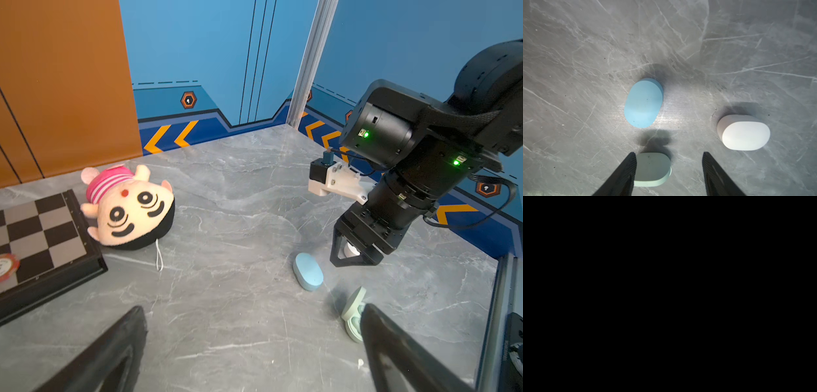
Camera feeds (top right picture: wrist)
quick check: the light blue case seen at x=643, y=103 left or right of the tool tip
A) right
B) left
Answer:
B
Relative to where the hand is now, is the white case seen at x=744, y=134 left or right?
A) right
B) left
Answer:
A
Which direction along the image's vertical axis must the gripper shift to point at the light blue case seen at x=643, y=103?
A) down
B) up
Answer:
B
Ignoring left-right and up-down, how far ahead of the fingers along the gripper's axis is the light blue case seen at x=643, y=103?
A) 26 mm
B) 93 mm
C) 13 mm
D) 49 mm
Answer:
D
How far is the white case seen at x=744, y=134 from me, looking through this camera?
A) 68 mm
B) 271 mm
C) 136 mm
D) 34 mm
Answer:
C
